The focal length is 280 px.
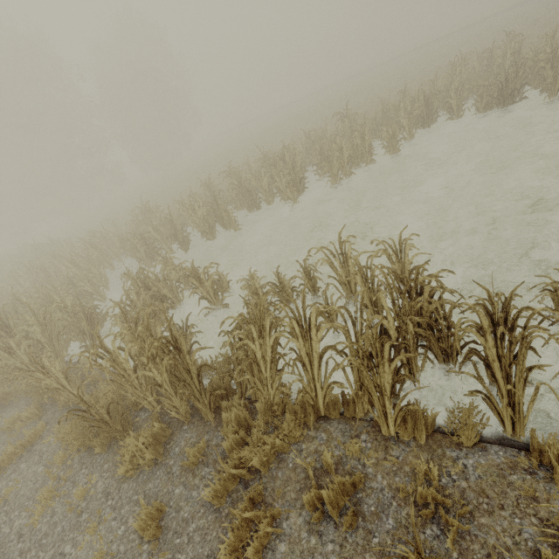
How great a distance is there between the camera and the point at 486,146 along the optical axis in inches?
387

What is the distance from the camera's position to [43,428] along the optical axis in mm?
5676

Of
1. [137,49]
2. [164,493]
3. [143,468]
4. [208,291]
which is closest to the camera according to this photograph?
[164,493]

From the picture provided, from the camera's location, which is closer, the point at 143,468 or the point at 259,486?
the point at 259,486

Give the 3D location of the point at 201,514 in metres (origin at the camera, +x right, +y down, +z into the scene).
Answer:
(-0.94, 2.81, 3.35)

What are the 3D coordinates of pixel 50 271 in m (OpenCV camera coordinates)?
(-10.29, -0.37, 12.54)

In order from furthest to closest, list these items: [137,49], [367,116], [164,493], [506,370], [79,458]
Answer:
[137,49], [367,116], [79,458], [164,493], [506,370]

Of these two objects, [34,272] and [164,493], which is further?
[34,272]

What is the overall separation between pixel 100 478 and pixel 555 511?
555 cm

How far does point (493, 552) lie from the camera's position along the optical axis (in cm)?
229

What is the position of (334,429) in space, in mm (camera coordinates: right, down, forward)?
(706, 1938, 3615)

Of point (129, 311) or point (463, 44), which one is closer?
point (129, 311)

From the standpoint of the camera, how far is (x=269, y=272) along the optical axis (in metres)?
8.75

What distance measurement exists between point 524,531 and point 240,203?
456 inches

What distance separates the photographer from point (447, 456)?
2936 millimetres

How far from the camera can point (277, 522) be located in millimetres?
2998

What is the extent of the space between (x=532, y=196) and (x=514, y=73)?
7.26 meters

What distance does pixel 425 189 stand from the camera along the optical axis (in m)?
9.11

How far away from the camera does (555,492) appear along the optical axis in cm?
237

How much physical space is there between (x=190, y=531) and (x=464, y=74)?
56.4 feet

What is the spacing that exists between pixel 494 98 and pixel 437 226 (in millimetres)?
7294

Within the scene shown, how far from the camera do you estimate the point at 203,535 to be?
3166mm
